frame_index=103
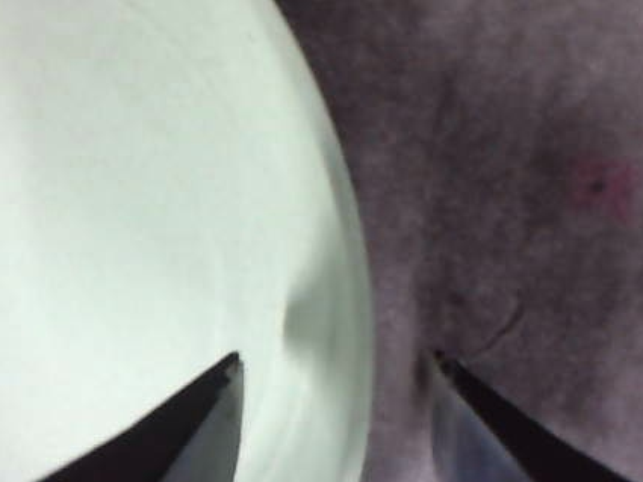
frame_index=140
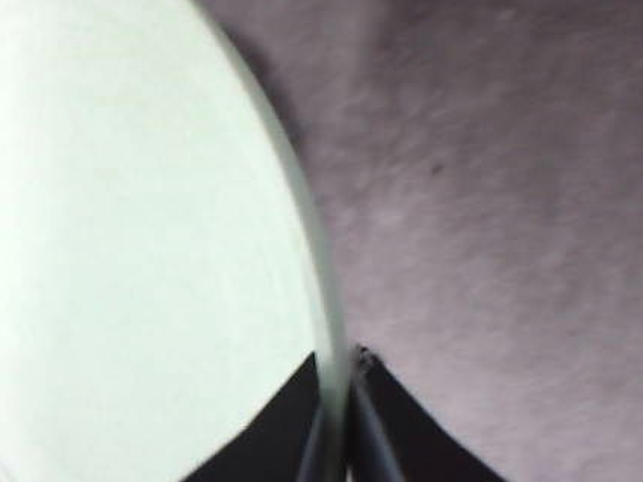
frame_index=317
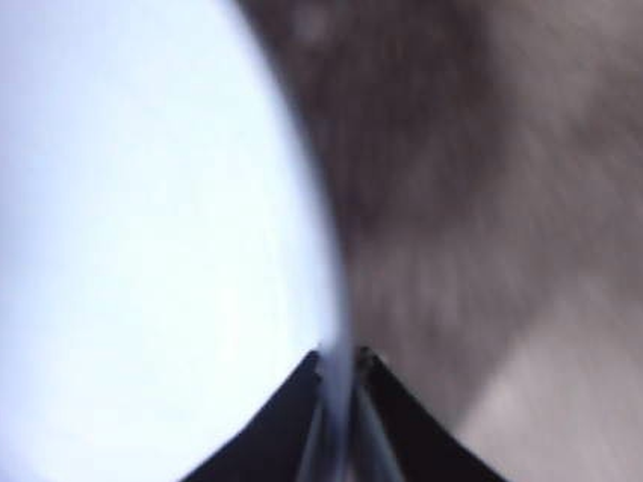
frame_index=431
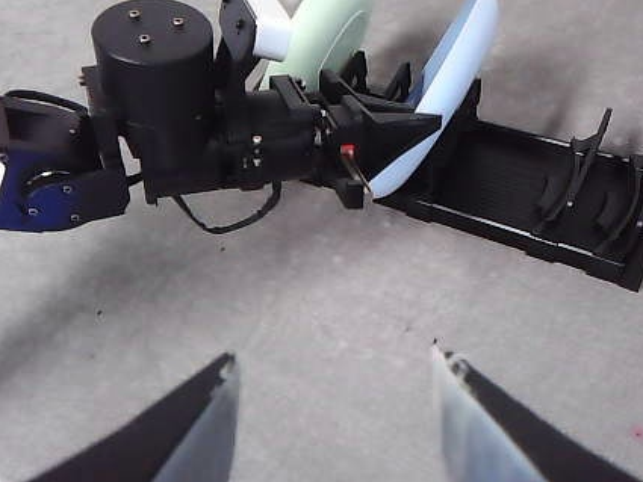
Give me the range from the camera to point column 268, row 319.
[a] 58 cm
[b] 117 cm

a

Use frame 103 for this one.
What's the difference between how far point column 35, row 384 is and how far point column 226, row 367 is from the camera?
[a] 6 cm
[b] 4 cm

a

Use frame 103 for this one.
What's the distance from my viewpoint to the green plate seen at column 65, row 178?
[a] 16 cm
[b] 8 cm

a

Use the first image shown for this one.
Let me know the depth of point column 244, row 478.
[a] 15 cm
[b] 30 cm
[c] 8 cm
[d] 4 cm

a

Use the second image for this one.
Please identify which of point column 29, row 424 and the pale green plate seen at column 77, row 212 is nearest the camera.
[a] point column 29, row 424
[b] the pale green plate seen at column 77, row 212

b

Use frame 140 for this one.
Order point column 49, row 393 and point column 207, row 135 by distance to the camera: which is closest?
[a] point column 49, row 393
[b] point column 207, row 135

b

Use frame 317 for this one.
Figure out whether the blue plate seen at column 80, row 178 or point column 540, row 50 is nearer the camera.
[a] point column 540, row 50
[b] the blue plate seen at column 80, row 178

a

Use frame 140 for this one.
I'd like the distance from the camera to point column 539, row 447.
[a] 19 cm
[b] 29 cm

b

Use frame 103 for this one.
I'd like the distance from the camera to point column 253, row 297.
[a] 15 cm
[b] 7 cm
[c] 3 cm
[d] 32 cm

a

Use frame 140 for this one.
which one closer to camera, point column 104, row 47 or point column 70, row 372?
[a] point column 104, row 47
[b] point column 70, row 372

a

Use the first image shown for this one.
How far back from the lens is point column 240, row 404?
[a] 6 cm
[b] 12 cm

b

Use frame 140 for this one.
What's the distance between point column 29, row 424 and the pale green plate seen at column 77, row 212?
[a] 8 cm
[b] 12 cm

a

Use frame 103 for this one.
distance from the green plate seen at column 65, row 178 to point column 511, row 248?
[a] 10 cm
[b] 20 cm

a

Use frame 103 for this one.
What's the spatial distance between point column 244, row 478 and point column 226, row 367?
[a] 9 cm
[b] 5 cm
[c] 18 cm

b

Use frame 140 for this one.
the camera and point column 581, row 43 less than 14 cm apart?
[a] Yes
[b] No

b

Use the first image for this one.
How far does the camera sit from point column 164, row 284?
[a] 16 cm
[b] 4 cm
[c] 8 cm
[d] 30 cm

a

